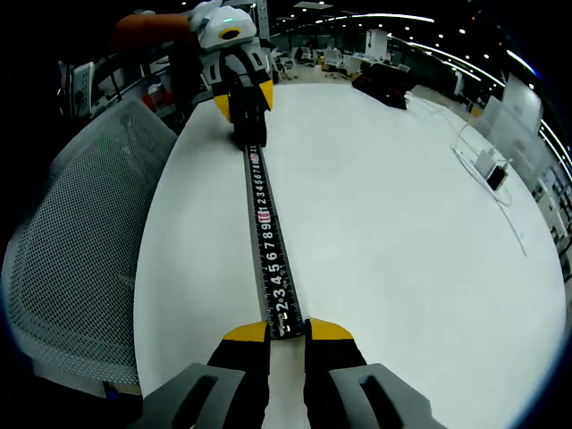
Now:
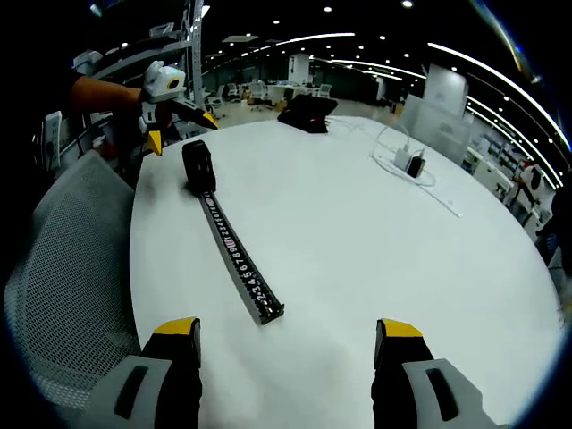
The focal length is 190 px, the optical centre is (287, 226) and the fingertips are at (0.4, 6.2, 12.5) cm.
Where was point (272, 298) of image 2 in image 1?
[295, 313]
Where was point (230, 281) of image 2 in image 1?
[250, 268]
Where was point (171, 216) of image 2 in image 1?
[210, 168]
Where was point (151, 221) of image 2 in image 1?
[184, 172]
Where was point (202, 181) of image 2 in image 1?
[249, 133]
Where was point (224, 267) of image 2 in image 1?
[249, 246]
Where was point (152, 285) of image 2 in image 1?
[162, 250]
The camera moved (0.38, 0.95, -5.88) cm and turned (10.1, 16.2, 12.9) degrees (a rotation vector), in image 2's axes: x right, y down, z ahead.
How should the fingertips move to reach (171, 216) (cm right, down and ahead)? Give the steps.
In image 1: (210, 168)
Lens distortion: too large to triangulate
Estimated depth ≈ 24.7 cm
Right of the camera ≈ -17.5 cm
Down from the camera ≈ -1.5 cm
Offset = (right, down, depth) − fingertips = (-17.5, -1.5, 24.7) − (0.4, 6.2, 12.5) = (-17.9, -7.7, 12.2) cm
Between the fingers? no
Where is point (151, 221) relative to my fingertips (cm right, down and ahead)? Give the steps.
In image 1: (184, 172)
Lens distortion: too large to triangulate
Estimated depth ≈ 23.9 cm
Right of the camera ≈ -21.1 cm
Down from the camera ≈ -0.8 cm
Offset = (right, down, depth) − fingertips = (-21.1, -0.8, 23.9) − (0.4, 6.2, 12.5) = (-21.5, -7.0, 11.4) cm
Between the fingers? no
